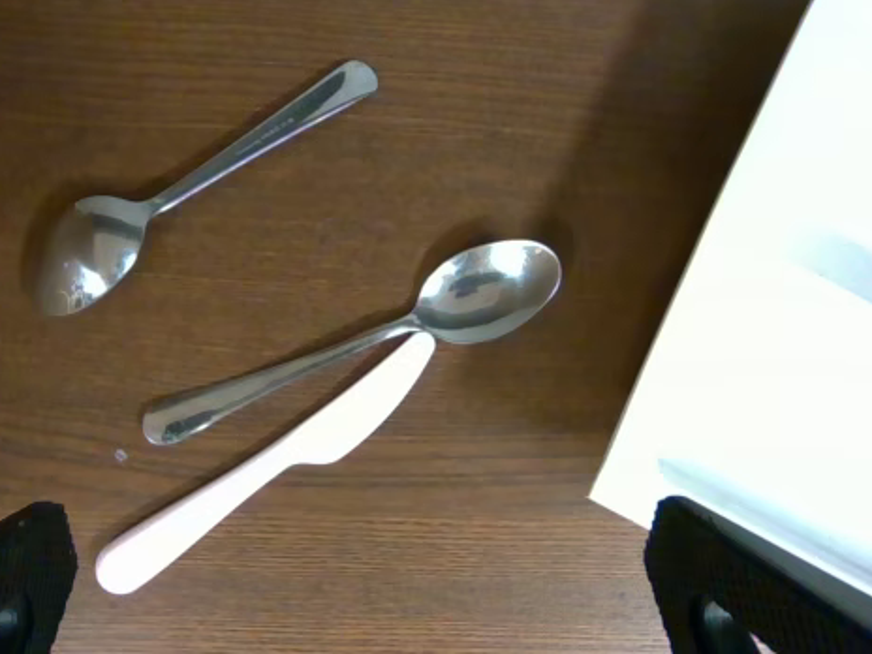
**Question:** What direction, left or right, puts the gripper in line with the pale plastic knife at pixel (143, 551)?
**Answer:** Left

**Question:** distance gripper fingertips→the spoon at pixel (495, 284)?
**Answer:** 19.9 cm

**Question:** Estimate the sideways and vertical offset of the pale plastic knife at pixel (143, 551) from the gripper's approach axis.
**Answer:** 9.5 cm to the left, 13.5 cm down

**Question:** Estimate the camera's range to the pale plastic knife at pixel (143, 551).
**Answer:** 26.3 cm

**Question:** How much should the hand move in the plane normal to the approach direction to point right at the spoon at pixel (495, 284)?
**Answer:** 5.9 cm to the right, 3.7 cm down

